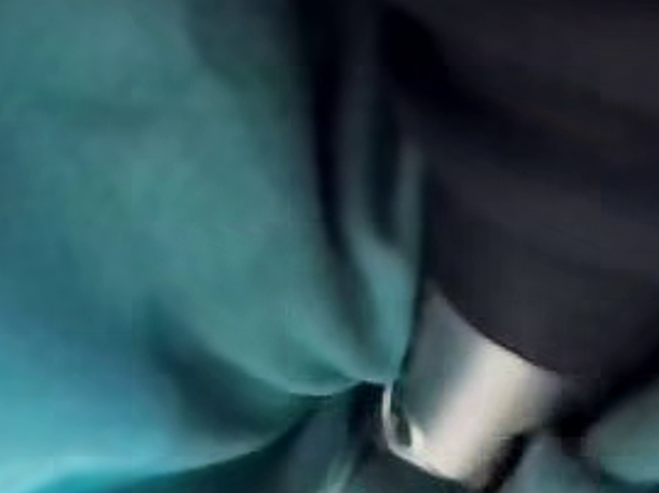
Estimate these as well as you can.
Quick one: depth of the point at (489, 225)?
0.073 meters

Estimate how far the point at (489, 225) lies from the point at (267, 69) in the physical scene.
0.029 meters

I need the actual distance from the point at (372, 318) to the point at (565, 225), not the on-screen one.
0.029 meters

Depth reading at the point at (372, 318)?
0.089 meters

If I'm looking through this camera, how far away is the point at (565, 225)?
0.068 meters

